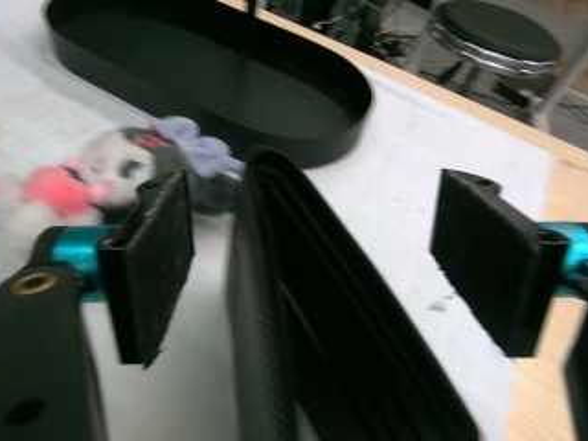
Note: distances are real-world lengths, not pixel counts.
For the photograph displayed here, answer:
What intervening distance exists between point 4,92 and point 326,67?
26.1cm

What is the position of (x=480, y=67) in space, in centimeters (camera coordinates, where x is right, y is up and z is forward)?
(43.0, 35.4, 93.1)

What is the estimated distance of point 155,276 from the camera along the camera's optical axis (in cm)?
8.4

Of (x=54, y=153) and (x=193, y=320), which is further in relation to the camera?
(x=54, y=153)

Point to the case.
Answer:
(324, 339)

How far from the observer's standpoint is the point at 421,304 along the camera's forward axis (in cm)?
23.7

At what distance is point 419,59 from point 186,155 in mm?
1804

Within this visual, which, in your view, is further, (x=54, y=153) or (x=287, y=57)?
(x=287, y=57)

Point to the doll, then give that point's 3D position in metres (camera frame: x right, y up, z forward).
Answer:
(76,188), at (-0.100, 0.015, 0.180)

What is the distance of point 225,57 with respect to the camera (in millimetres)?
375

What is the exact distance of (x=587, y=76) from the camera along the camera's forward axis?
7.175ft

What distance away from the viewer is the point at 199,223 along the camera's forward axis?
0.244 meters

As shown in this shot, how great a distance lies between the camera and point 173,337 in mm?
194

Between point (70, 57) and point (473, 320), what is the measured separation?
1.133 feet

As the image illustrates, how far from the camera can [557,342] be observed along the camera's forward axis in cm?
24.0

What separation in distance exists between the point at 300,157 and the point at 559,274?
0.218 meters

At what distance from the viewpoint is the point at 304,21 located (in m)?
1.590

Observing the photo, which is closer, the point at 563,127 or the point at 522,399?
the point at 522,399

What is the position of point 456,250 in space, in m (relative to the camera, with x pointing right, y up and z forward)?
(0.043, -0.008, 0.108)
